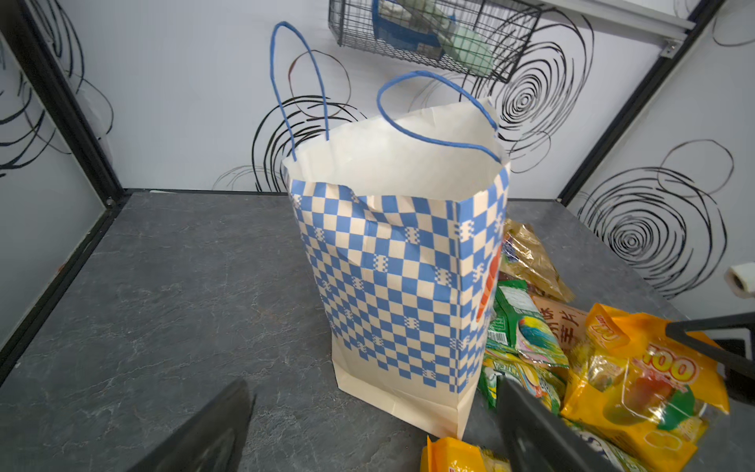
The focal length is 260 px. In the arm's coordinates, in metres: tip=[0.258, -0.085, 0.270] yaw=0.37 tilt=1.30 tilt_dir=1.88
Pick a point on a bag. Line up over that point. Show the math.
Bag: pixel (399, 202)
Spot straight below the gripper: below the picture
Offset right in the picture ≈ 0.017 m
Offset up in the picture ≈ 0.105 m
Picture right, in the arm's axes = (cos(yaw), sin(yaw)) = (cos(0.37), sin(0.37)) = (0.932, 0.362)
Picture up, in the arm's axes = (-sin(yaw), cos(yaw)) = (-0.362, 0.932)
Move = offset right × picture right + offset up × picture up = 0.017 × (0.932, 0.362) + 0.105 × (-0.362, 0.932) = (-0.022, 0.104) m
Target = tip + move = (0.258, -0.085) + (-0.022, 0.104) = (0.236, 0.019) m
Distance to move = √((-0.022)² + 0.104²) = 0.106 m
Lined up before the move (within 0.02 m)? 0.106 ≥ 0.02, so no
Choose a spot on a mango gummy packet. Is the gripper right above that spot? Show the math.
Mango gummy packet: pixel (646, 390)
Spot straight below the gripper: below the picture
Offset right in the picture ≈ 0.325 m
Offset up in the picture ≈ 0.067 m
Picture right, in the arm's axes = (cos(yaw), sin(yaw)) = (cos(0.37), sin(0.37)) = (0.932, 0.362)
Picture up, in the arm's axes = (-sin(yaw), cos(yaw)) = (-0.362, 0.932)
Move = offset right × picture right + offset up × picture up = 0.325 × (0.932, 0.362) + 0.067 × (-0.362, 0.932) = (0.279, 0.180) m
Target = tip + move = (0.258, -0.085) + (0.279, 0.180) = (0.537, 0.095) m
Distance to move = √(0.279² + 0.180²) = 0.332 m
Lined up (within 0.02 m)? 0.332 ≥ 0.02, so no
